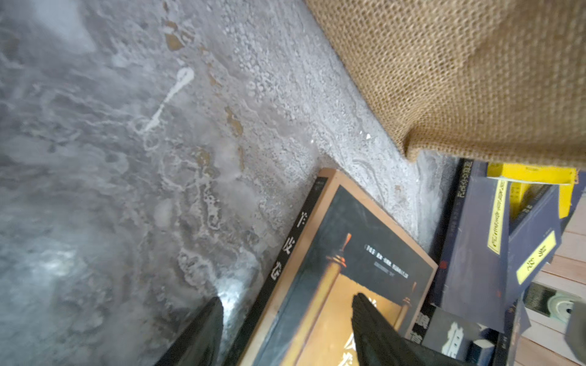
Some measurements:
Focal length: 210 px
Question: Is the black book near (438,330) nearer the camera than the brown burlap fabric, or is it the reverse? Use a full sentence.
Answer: Between the black book near (438,330) and the brown burlap fabric, the one closer to the camera is the brown burlap fabric.

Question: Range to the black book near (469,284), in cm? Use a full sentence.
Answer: The black book near (469,284) is at a depth of 20.5cm.

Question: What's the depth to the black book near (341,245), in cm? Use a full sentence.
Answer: Seen from the camera, the black book near (341,245) lies at a depth of 11.2cm.

